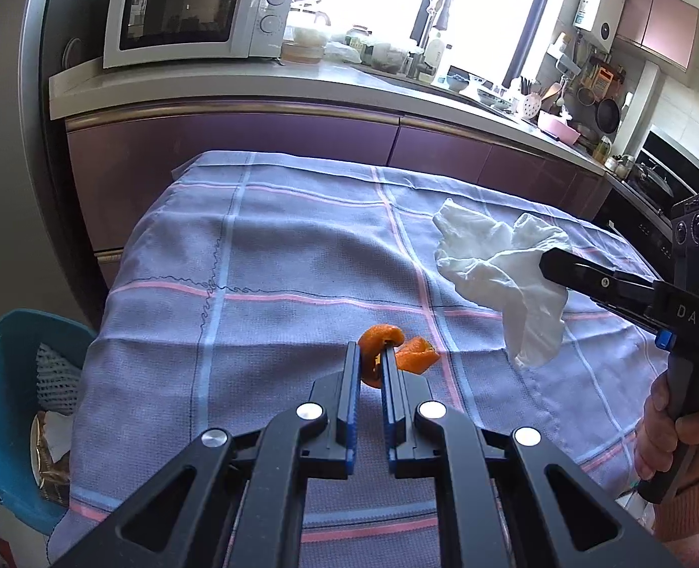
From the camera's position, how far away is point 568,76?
45.63 inches

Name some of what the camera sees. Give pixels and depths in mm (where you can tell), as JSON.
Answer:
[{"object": "counter", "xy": [213, 82], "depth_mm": 421}, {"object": "curled orange peel", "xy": [415, 356]}, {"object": "purple checked tablecloth", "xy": [263, 259], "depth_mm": 239}, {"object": "white microwave", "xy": [193, 12]}]

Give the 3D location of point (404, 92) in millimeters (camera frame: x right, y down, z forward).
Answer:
(123, -443, 610)

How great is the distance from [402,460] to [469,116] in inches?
32.46

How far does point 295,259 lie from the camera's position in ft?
0.803

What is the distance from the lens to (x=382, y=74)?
3.035ft

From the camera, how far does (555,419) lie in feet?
0.623

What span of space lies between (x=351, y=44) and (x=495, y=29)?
2.949 feet

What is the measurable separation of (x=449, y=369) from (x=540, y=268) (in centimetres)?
9.9

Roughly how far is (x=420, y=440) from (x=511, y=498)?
0.097 ft

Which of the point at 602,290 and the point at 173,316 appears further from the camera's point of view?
the point at 173,316

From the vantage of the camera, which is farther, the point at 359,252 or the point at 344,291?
the point at 359,252

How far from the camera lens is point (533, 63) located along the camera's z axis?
1184 mm

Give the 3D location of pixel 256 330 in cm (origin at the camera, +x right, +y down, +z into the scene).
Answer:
(-6.1, 3.0, 19.4)

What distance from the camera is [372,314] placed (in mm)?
229

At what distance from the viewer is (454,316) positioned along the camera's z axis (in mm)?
248

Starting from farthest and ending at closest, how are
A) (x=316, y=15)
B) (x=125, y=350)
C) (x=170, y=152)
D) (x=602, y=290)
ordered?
1. (x=316, y=15)
2. (x=170, y=152)
3. (x=125, y=350)
4. (x=602, y=290)

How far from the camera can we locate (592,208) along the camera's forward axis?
1.259 m
